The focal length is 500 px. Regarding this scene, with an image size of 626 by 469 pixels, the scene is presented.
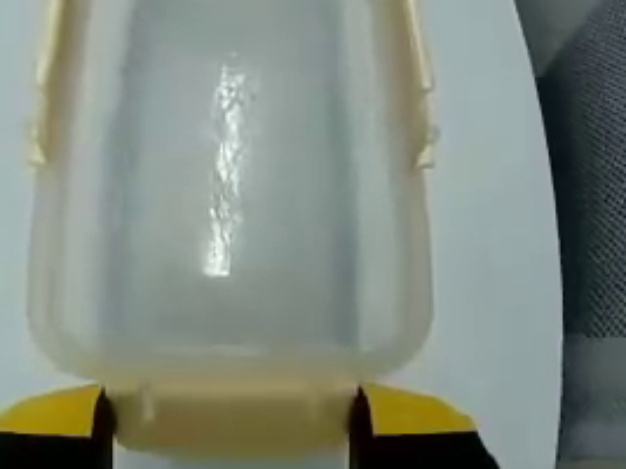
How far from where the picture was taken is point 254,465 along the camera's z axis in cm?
20.5

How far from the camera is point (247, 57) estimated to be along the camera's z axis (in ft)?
0.678

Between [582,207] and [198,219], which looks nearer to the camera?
[198,219]

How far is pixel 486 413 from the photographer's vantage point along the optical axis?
227 millimetres

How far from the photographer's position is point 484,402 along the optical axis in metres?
0.228

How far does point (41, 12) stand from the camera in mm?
227

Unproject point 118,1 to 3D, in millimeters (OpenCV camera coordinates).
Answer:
(-86, -103, 192)

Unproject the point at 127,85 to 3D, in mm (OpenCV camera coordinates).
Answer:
(-79, -63, 195)

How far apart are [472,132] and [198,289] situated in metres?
0.166

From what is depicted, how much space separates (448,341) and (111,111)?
187 mm

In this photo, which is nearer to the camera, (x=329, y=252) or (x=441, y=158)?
(x=329, y=252)

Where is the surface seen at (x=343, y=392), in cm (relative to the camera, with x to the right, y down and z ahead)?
(0.8, 3.9, 11.9)

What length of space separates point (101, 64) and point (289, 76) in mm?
84

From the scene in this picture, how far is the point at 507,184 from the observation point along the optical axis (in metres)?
0.254

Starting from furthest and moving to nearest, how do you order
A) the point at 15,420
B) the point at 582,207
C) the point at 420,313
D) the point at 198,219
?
the point at 582,207
the point at 420,313
the point at 198,219
the point at 15,420

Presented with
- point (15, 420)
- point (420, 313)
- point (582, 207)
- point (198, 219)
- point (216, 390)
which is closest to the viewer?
point (15, 420)

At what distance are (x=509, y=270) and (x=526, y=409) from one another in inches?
2.91

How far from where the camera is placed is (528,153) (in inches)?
10.27

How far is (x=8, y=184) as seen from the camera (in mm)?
208

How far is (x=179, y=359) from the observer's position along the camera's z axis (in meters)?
0.182

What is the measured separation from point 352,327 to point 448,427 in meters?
0.105

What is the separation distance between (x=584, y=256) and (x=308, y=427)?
0.224m

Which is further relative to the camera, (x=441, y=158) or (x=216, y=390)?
(x=441, y=158)
